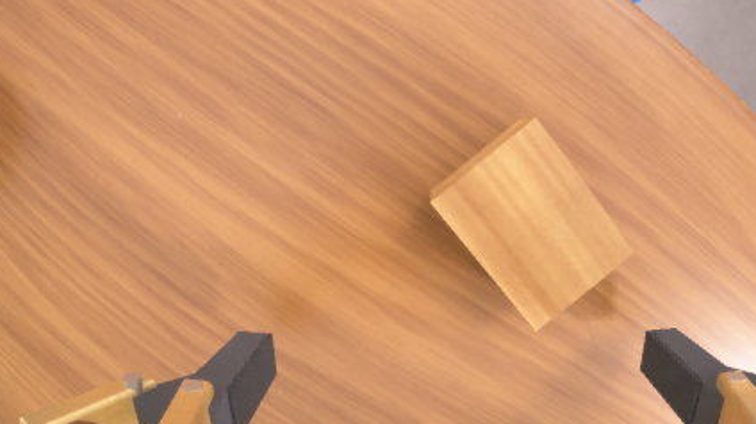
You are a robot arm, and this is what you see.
Where does the block at pixel <530, 221> sit relative to the end effector, in its frame, along all three axes? A rough figure will do.
=> To get to the block at pixel <530, 221>: 1 cm to the right, 4 cm up and 1 cm back.
Specify the displacement of the fingertips to point <526, 8>, resolved along the gripper's left-right, up-down and forward-back axes. A rough figure will do.
=> Move 2 cm to the right, 9 cm up and 2 cm forward.
Looking at the wrist feed, should the fingers be moved up or down to point at point <300, 50>?
=> Up, as the camera sees it.
How far across, left or right, is point <300, 50> from the jaws? A rough figure will do.
=> Around 4 cm to the left.
camera to point <300, 50> distance pls
A rough figure will do.
=> About 13 cm.
